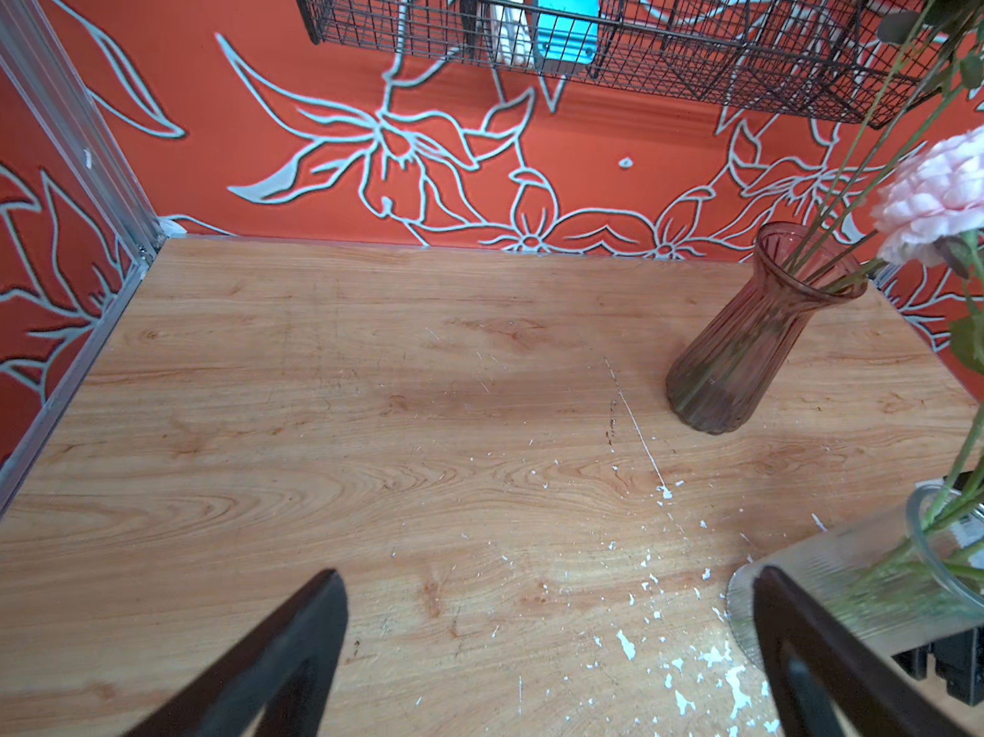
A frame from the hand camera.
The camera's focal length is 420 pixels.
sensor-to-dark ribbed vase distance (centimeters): 43.6
